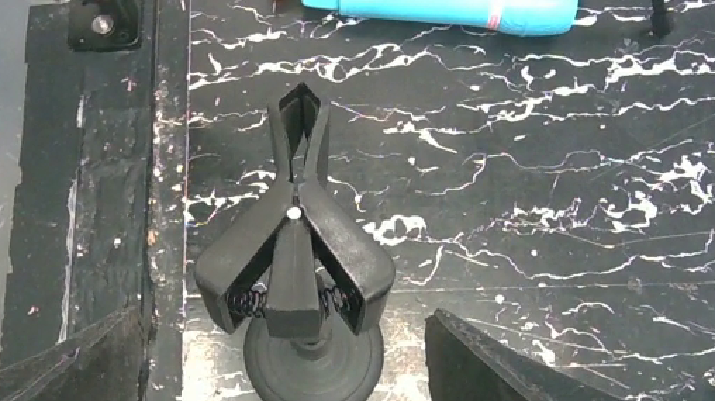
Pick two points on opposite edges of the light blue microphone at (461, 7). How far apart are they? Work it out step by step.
Actual span: about 23.3 cm
Edge pixels: (304, 5), (576, 9)
Span in pixels = sqrt((576 - 304)^2 + (9 - 5)^2) = 272 px
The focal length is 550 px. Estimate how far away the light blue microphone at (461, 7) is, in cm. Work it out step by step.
Depth = focal length * actual span / span in pixels = 550 * 23.3 / 272 = 47.1 cm
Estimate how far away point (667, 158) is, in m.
0.462
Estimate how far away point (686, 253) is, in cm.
44.1
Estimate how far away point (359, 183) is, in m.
0.473
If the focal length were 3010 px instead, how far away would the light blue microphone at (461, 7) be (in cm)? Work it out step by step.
Depth = focal length * actual span / span in pixels = 3010 * 23.3 / 272 = 257.8 cm
